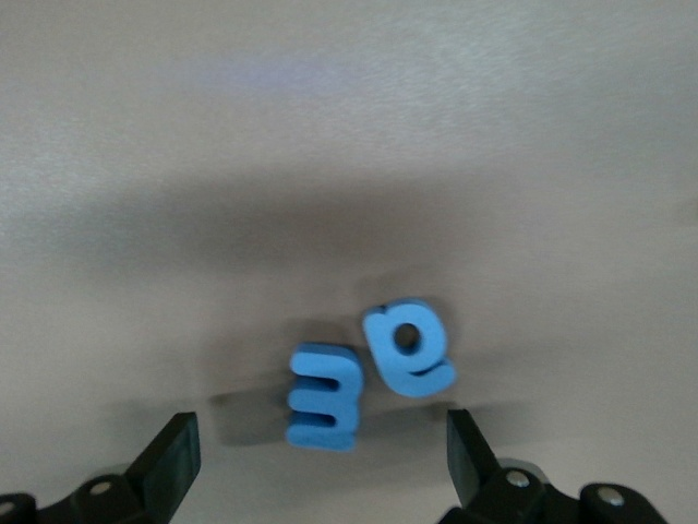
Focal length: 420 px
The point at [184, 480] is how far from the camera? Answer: 136 mm
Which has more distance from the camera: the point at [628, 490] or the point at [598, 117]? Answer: The point at [598, 117]
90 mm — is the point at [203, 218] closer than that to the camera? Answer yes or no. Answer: No
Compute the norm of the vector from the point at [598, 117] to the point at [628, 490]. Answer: 98 mm
